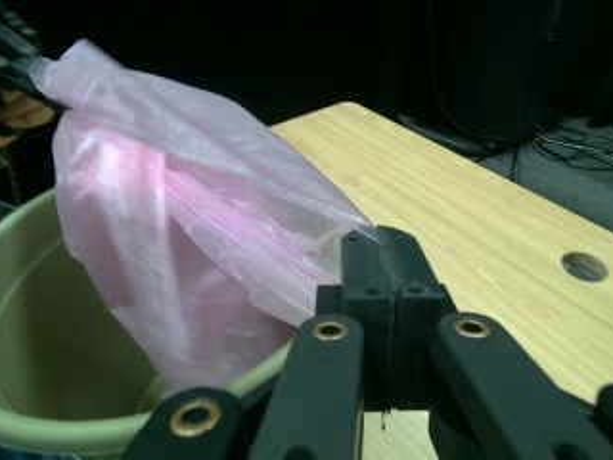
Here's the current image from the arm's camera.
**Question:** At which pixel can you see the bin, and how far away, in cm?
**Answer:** [0, 324], 25 cm

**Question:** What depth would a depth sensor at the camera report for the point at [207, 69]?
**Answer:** 140 cm

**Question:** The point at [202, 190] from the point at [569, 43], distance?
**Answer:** 197 cm

